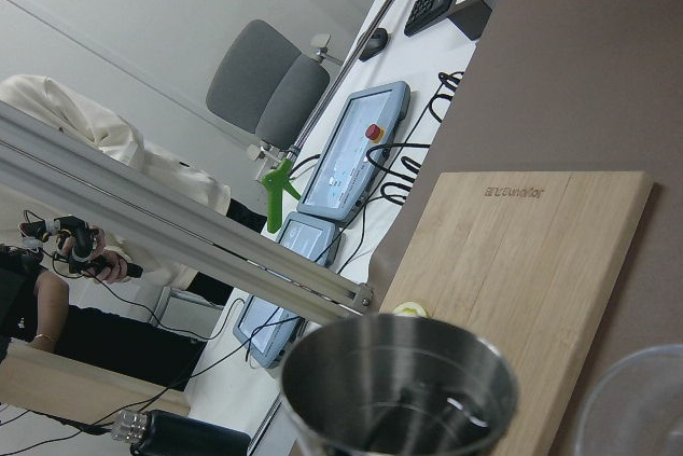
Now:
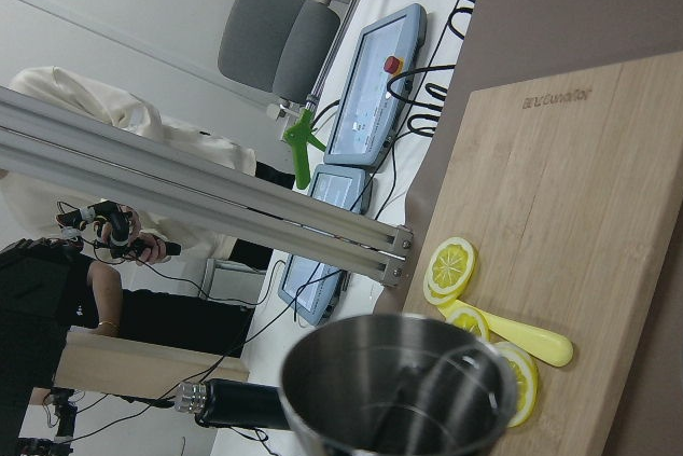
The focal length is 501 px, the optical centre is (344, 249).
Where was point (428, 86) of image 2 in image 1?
[403, 159]
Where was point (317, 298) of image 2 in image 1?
[271, 341]
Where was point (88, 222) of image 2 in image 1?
[52, 234]
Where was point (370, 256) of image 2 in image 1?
[329, 307]
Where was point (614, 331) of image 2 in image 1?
[541, 407]
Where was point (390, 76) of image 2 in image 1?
[370, 141]
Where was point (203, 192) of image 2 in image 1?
[182, 228]
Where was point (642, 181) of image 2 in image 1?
[577, 277]
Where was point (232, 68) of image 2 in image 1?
[219, 105]
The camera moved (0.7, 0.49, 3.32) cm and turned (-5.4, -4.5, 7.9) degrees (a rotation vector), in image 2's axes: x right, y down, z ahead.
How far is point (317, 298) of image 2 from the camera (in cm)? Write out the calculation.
Match in image 1: (271, 341)
Lens distortion: small
Corrected for the turn = (271, 341) rotated by (5.4, 4.5, -7.9) degrees = (321, 299)
Parallax in x = 321 - 317 = 4 px, too small to triangulate
Depth by eye ≈ 91.2 cm
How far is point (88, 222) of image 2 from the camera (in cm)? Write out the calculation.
Match in image 1: (52, 234)
Lens distortion: small
Corrected for the turn = (52, 234) rotated by (5.4, 4.5, -7.9) degrees = (99, 224)
Parallax in x = 99 - 88 = 11 px
Pixels from centre = 99 - 344 = -245 px
Depth = (focal length × move right - pixels from centre × move ahead) / parallax = (501 × 0.7 - (-245) × 3.32) / 11 = (350.7 - (-813.4)) / 11 = 1164.1 / 11 = 105.8 cm
